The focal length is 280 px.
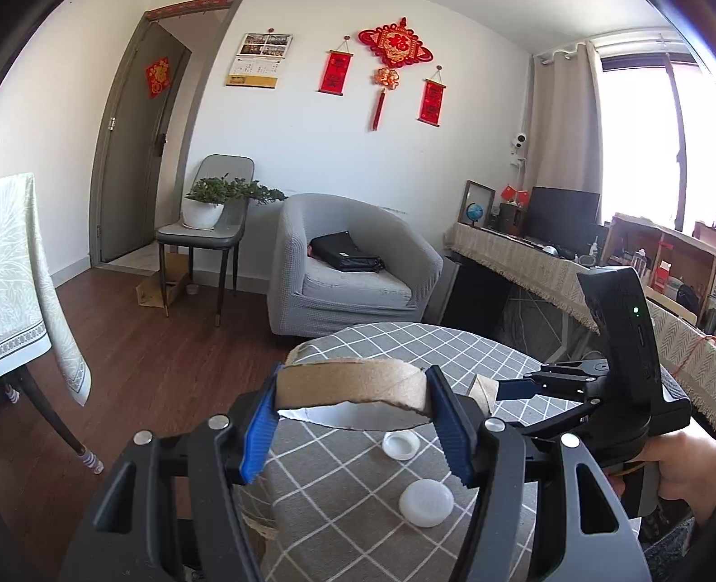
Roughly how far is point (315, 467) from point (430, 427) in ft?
0.40

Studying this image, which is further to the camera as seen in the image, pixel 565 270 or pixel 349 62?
pixel 349 62

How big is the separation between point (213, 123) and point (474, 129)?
5.422 ft

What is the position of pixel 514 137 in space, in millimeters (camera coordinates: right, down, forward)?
(1133, -1120, 1552)

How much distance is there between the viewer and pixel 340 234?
1.49 metres

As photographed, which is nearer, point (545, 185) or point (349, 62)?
point (349, 62)

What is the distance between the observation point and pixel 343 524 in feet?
0.43

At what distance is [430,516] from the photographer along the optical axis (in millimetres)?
145

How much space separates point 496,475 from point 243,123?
176.6 cm

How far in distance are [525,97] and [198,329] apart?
8.651 feet

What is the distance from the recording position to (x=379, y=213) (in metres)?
1.51

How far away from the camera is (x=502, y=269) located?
1.23 m

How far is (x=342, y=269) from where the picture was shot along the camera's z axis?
1.24 meters

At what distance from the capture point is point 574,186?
116.6 centimetres

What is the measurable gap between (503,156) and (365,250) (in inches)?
48.87

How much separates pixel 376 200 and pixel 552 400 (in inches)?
58.57

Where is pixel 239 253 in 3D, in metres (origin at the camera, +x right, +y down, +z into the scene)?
(-0.709, -0.231, 1.555)

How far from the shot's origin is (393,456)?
0.20 meters

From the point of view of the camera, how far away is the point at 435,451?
20.9cm

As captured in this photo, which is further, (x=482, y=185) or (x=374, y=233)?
(x=482, y=185)

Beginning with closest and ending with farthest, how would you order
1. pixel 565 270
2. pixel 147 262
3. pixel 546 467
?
pixel 546 467, pixel 565 270, pixel 147 262

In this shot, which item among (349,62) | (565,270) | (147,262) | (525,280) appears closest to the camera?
(565,270)

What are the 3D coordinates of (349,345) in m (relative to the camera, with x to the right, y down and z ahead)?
(-0.011, 0.069, 0.347)
